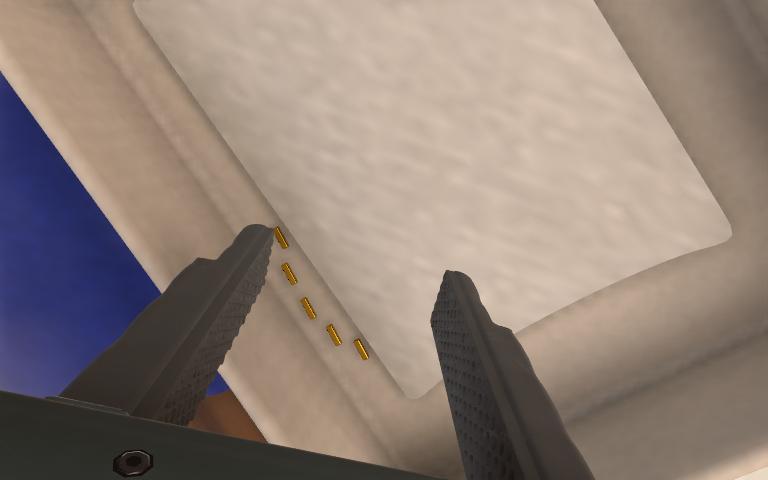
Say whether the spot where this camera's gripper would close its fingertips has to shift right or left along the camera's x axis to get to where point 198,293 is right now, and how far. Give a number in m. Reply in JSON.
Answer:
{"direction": "left", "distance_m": 0.036}

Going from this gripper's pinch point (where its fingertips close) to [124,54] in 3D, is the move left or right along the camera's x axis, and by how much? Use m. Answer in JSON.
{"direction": "left", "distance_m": 0.127}

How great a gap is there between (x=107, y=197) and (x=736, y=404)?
28.0cm

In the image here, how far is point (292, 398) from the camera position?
0.25 m

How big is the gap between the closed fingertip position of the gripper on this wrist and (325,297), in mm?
85

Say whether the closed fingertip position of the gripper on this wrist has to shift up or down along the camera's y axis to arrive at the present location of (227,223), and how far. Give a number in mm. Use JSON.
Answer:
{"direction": "up", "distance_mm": 24}

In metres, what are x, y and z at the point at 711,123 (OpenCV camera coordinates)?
(0.150, -0.053, 0.236)

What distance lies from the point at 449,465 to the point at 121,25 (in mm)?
302

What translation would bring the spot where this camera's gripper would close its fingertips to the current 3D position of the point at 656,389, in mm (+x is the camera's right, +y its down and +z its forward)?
(148, 60, 50)

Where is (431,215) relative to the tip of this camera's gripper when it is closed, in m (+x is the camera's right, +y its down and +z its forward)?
(0.035, -0.027, 0.047)

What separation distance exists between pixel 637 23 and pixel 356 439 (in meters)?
0.25

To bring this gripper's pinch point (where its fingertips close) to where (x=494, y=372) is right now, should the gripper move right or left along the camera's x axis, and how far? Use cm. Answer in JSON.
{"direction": "right", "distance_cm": 4.1}

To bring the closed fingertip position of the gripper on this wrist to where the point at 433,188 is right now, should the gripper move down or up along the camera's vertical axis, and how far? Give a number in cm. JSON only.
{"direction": "up", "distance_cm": 4.0}

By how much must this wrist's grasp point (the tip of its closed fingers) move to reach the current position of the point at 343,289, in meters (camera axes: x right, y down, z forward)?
(-0.010, 0.012, 0.071)

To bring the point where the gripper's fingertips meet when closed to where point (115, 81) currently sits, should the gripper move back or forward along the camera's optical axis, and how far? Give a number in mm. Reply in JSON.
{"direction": "forward", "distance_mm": 58}

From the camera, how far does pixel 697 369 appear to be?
252mm

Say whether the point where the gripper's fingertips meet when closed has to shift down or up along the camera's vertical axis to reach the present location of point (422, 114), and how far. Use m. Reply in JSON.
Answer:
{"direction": "up", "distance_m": 0.074}

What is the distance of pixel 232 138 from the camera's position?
27.0 centimetres

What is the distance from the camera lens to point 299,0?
9.56 inches

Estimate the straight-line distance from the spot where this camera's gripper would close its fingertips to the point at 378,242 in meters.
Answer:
0.06
